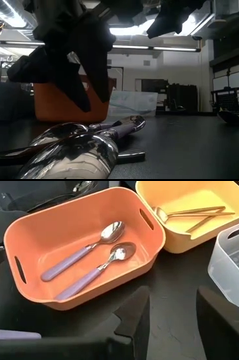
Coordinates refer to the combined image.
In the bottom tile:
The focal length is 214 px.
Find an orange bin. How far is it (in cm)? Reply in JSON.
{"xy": [27, 246], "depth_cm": 33.3}
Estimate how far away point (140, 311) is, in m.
0.077
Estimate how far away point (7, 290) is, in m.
0.338
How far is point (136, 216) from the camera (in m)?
0.375
